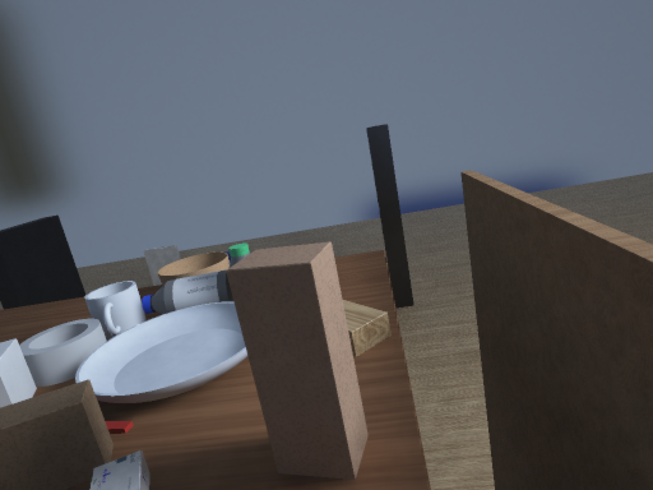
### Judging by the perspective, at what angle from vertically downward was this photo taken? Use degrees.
About 76 deg

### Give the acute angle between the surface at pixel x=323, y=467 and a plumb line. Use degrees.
About 0 deg

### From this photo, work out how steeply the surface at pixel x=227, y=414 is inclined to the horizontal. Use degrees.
About 0 deg

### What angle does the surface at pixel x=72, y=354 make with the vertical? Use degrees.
About 0 deg

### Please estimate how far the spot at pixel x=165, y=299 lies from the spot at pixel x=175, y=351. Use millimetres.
About 122mm

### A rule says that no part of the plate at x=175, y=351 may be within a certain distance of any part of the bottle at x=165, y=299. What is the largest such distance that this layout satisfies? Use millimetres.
About 10mm

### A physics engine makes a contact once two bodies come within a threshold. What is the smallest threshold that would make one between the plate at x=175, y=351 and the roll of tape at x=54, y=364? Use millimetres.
About 17mm

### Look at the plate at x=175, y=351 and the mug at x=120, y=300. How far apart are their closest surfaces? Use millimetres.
About 30mm

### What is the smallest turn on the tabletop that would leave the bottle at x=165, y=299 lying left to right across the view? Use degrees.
About 2 deg

